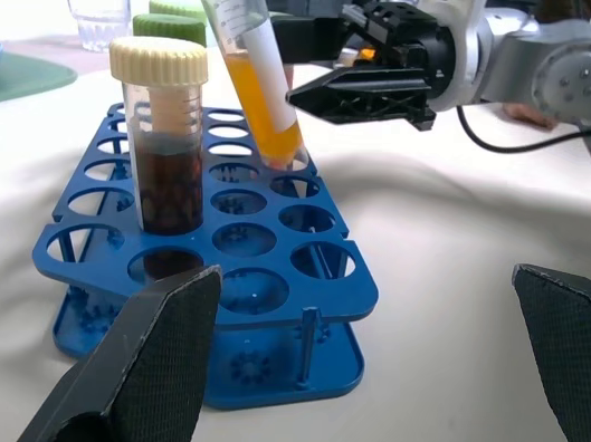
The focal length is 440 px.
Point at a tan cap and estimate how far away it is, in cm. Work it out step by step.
Pixel: (148, 61)
Edge pixels: (111, 61), (207, 61)
Apparent size = 207 - 111 = 96 px
True size ≈ 3.5 cm
Depth = focal length × true size / apparent size = 440 × 3.5 / 96 = 16.0 cm
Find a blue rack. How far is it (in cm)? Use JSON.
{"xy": [297, 285], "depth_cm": 17.9}
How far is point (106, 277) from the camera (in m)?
0.171
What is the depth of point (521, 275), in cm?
9.9
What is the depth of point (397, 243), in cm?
31.0
